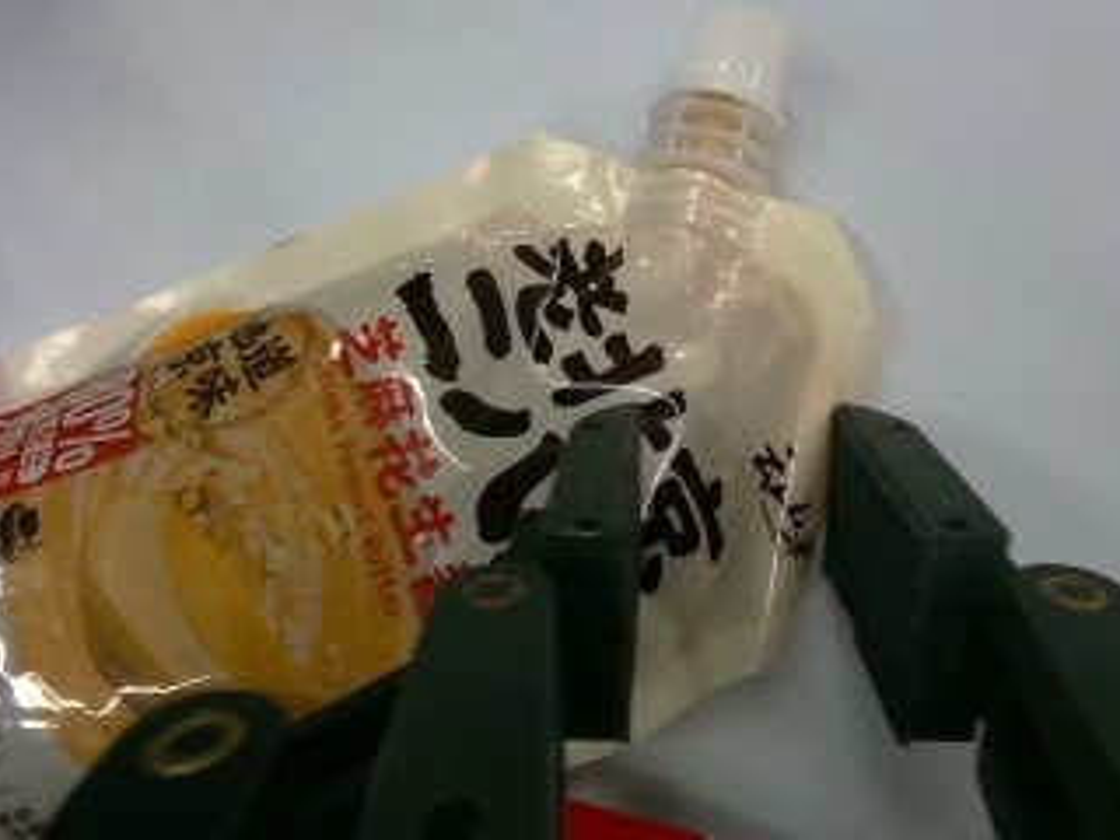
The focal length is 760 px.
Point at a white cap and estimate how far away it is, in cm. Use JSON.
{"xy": [726, 47], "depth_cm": 11.7}
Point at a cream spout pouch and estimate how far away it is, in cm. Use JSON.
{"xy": [365, 474], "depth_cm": 10.3}
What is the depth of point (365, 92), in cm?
14.4
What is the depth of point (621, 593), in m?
0.072
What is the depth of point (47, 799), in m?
0.095
